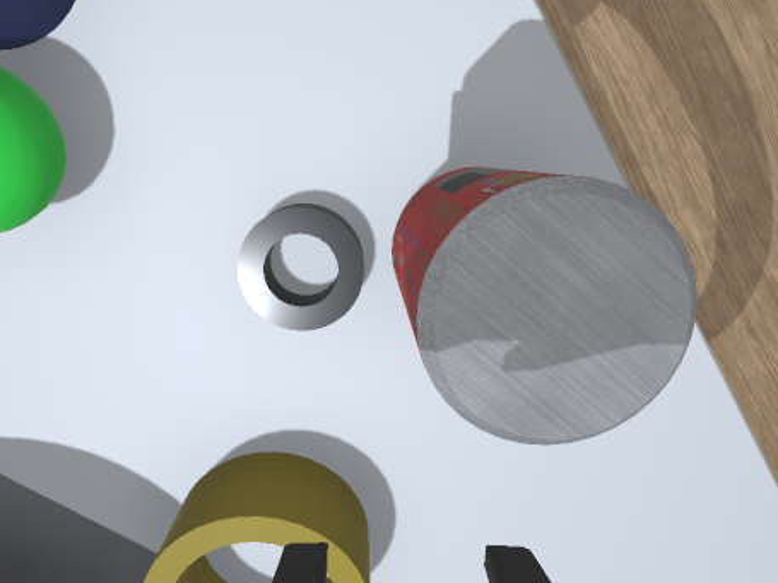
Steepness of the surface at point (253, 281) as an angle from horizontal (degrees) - 1°
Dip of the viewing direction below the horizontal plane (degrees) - 75°
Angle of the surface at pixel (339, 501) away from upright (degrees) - 0°
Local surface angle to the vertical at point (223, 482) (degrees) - 0°
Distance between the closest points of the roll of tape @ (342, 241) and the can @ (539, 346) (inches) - 0.5 inches
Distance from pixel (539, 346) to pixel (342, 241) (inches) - 4.2 inches
